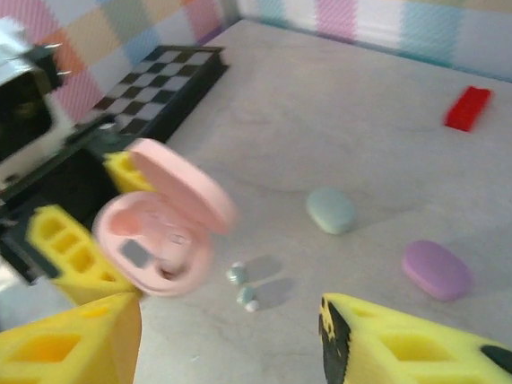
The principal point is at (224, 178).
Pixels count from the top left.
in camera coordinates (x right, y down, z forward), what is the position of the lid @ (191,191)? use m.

(-0.013, 0.005, 0.143)

